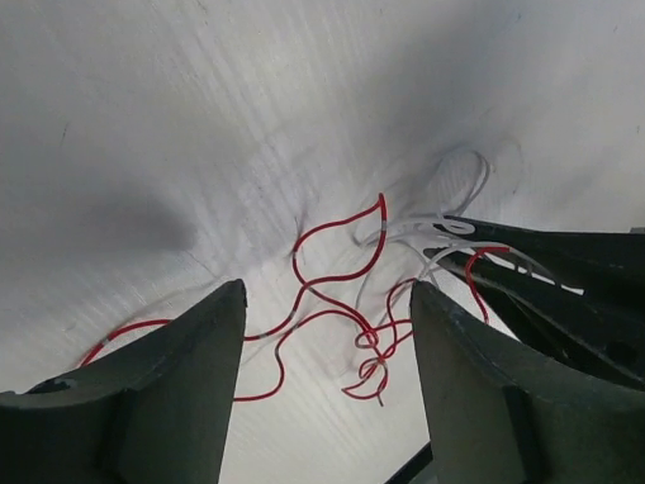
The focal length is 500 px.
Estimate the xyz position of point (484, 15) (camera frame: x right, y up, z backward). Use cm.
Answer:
(5.7, 7.9, -17.0)

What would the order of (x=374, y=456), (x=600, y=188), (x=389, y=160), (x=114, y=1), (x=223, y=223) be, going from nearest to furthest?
(x=114, y=1) → (x=223, y=223) → (x=389, y=160) → (x=600, y=188) → (x=374, y=456)

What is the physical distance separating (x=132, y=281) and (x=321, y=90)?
0.260 feet

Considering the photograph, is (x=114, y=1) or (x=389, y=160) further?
(x=389, y=160)

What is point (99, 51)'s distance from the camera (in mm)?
108

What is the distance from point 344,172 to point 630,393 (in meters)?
0.12

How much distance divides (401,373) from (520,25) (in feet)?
0.62

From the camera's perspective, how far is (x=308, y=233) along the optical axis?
0.18 m

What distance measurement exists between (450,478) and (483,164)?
0.497 ft

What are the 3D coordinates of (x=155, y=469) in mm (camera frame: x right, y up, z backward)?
(-26, -35, -77)

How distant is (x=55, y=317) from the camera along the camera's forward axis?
138 mm

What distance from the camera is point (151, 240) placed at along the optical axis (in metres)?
0.14

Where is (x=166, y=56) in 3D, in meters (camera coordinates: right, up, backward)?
(-0.037, 0.044, -0.117)

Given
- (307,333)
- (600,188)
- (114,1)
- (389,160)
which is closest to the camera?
(114,1)

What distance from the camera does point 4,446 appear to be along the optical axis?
0.05 m

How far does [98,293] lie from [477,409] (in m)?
0.11

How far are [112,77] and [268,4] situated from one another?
0.04 metres

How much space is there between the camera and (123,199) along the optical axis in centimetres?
13.1

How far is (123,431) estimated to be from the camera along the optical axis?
6.6cm

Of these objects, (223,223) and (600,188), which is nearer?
(223,223)

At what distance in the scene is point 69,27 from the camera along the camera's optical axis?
0.10m

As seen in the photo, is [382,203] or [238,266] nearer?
[238,266]

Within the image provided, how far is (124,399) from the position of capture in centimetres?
6.7
